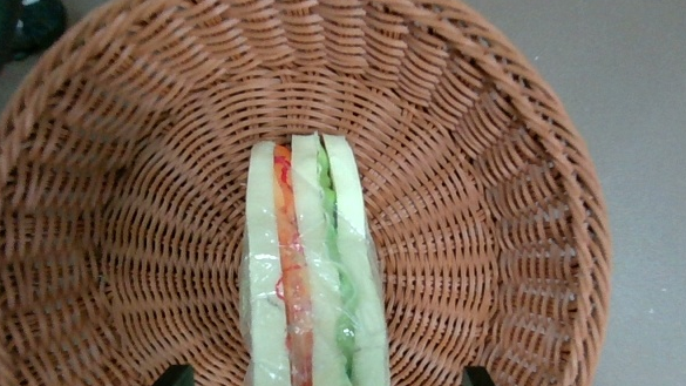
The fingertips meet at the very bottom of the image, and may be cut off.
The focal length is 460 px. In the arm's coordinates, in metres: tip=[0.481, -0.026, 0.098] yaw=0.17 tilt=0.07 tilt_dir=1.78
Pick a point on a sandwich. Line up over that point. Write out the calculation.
Sandwich: at (316, 296)
Where the gripper would land: (331, 375)
Offset right in the picture ≈ -0.005 m
Offset up in the picture ≈ 0.028 m
Picture right, in the arm's axes = (cos(yaw), sin(yaw)) = (cos(0.17), sin(0.17)) = (0.986, 0.169)
Picture up, in the arm's axes = (-sin(yaw), cos(yaw)) = (-0.169, 0.986)
Move = offset right * picture right + offset up * picture up = -0.005 * (0.986, 0.169) + 0.028 * (-0.169, 0.986) = (-0.010, 0.027) m
New position = tip + move = (0.481, -0.026) + (-0.010, 0.027) = (0.471, 0.001) m
Distance to move = sqrt((-0.010)^2 + 0.027^2) = 0.029 m
Lined up before the move (within 0.02 m)? 0.029 >= 0.02, so no
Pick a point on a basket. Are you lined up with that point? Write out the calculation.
Basket: at (128, 177)
Where the gripper would land: (331, 375)
Offset right in the picture ≈ -0.114 m
Offset up in the picture ≈ 0.073 m
Picture right, in the arm's axes = (cos(yaw), sin(yaw)) = (cos(0.17), sin(0.17)) = (0.986, 0.169)
Picture up, in the arm's axes = (-sin(yaw), cos(yaw)) = (-0.169, 0.986)
Move = offset right * picture right + offset up * picture up = -0.114 * (0.986, 0.169) + 0.073 * (-0.169, 0.986) = (-0.125, 0.053) m
New position = tip + move = (0.481, -0.026) + (-0.125, 0.053) = (0.356, 0.027) m
Distance to move = sqrt((-0.125)^2 + 0.053^2) = 0.136 m
Lined up (within 0.02 m)? 0.136 >= 0.02, so no
